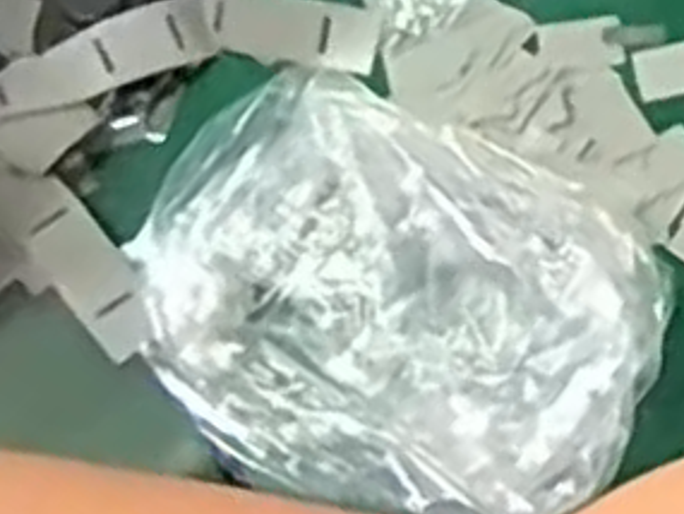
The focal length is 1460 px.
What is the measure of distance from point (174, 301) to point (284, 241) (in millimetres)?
47

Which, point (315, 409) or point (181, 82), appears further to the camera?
point (181, 82)

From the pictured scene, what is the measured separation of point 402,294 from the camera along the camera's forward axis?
51.3 centimetres

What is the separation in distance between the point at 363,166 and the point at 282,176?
1.60 inches

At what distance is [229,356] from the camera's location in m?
0.523

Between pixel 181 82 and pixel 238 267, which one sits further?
pixel 181 82

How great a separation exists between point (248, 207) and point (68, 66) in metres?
0.093

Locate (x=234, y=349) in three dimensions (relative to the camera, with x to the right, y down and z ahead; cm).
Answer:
(-3.7, 3.2, 52.6)

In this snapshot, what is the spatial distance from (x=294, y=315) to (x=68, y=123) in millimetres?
118

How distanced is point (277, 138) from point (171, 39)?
74 millimetres

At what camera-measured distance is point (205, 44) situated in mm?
585

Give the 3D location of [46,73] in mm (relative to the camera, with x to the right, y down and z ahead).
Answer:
(-109, -69, 573)

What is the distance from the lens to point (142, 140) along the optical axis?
58.7 cm

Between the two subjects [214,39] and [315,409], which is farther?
[214,39]

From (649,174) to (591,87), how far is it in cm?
4.2

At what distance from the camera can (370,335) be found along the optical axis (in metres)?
0.514

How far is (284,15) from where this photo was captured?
58.8 cm

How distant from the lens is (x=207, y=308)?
0.526 m

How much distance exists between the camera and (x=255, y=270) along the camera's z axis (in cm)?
53.7

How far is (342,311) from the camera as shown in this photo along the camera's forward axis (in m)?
0.526

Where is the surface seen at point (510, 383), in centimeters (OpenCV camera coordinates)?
(5.2, 4.0, 45.5)
